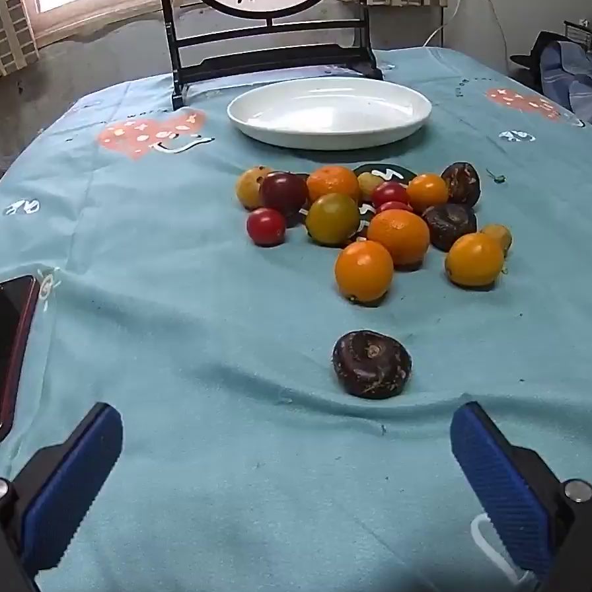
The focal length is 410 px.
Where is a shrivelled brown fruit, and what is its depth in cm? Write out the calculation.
Location: (370, 363)
Edges: (333, 364), (411, 364)
Apparent span = 411 − 333 = 78 px
Physical span ≈ 4.2 cm
Depth = focal length × physical span ÷ apparent span = 410 × 4.2 ÷ 78 = 22.1 cm
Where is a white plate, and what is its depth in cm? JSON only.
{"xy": [334, 112], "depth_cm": 51.1}
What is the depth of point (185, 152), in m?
0.451
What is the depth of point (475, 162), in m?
0.397
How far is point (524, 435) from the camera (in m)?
0.167
